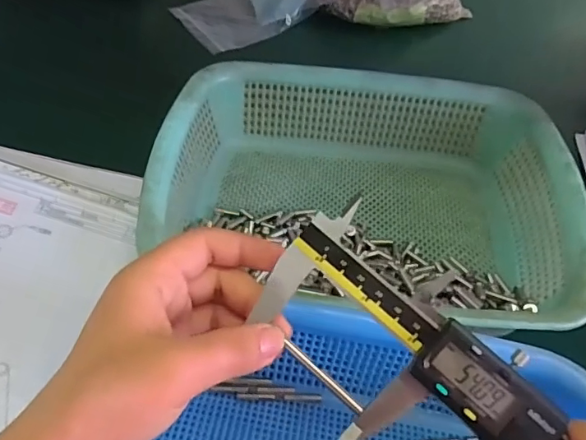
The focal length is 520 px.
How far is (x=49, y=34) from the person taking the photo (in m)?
0.998

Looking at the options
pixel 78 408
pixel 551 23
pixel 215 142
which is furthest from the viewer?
pixel 551 23

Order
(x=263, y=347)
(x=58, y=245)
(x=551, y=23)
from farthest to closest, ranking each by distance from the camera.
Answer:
1. (x=551, y=23)
2. (x=58, y=245)
3. (x=263, y=347)

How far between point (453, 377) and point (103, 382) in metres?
0.136

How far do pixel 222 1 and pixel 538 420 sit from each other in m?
0.625

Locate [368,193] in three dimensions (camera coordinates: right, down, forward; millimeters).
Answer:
(66, -23, 456)

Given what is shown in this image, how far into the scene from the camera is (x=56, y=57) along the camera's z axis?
103.1cm

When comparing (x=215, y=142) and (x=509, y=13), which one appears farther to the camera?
(x=509, y=13)

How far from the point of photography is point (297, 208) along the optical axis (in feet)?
1.474

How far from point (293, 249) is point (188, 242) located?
0.155 feet

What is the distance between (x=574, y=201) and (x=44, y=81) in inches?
40.71

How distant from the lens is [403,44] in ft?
2.181

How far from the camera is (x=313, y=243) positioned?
0.752ft

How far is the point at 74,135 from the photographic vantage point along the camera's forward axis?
114.6 cm

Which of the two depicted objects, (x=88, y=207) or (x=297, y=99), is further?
(x=297, y=99)

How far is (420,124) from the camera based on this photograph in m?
0.469

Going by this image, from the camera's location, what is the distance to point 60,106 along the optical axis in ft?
3.616

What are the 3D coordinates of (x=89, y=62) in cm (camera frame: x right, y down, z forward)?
(-42.4, -32.8, 106.1)

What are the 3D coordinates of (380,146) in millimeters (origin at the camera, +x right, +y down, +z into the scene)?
(83, -69, 488)

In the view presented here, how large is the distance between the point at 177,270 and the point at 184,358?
0.149 ft

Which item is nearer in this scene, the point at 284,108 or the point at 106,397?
the point at 106,397

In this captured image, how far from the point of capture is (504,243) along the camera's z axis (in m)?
0.420

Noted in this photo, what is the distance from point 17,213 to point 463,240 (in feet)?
1.101
